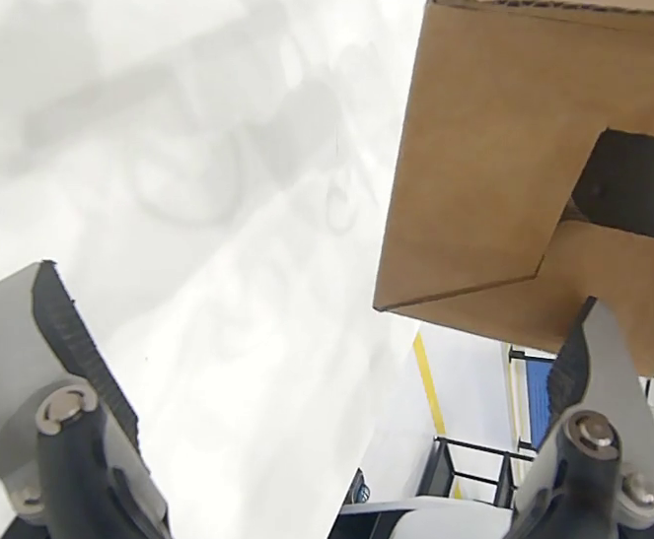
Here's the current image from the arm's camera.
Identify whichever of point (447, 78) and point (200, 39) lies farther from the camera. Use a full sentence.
Depth comparison of point (447, 78) and point (200, 39): the farther is point (200, 39).
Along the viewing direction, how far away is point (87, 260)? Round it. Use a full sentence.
The z-distance from the camera to point (87, 260) is 21 cm.
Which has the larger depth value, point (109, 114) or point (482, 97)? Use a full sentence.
For point (109, 114) versus point (482, 97), the deeper object is point (109, 114).
